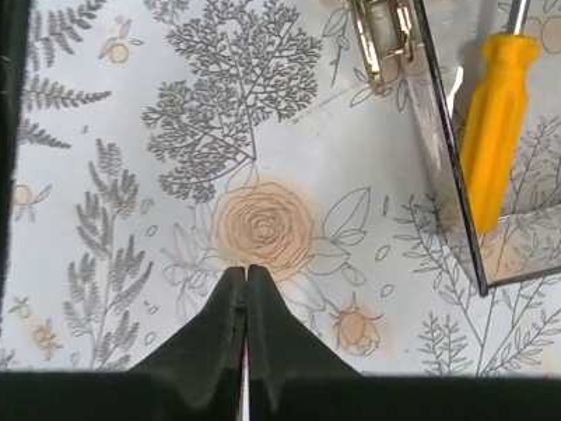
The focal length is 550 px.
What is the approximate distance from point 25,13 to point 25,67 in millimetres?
21

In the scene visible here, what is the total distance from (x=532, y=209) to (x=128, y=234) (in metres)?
0.159

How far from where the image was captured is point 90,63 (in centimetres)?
21.4

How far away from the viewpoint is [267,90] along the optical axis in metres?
0.210

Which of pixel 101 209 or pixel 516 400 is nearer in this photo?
pixel 516 400

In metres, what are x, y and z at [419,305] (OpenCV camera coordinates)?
(0.055, 0.038, 0.221)

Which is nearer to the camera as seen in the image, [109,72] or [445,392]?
[445,392]

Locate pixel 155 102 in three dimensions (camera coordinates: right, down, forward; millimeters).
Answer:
(-49, -43, 215)

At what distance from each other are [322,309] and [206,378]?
153 mm

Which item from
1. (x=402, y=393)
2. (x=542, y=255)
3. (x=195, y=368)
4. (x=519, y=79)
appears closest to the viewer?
(x=402, y=393)

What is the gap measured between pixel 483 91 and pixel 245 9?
3.56 inches

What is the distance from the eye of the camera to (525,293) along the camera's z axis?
0.713ft

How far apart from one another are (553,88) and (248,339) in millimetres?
164

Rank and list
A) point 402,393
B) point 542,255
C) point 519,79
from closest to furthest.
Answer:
1. point 402,393
2. point 519,79
3. point 542,255

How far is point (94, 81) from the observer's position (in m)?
0.215

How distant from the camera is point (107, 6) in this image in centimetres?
20.9

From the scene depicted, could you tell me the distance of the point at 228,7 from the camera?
0.206m

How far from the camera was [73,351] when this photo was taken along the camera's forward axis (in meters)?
0.238

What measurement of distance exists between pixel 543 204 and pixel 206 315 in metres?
0.155

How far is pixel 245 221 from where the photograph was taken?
221 mm

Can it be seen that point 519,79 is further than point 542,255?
No

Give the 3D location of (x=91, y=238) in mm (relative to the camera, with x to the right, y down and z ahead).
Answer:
(-80, 12, 227)

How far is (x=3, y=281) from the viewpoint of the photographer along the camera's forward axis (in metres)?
0.236
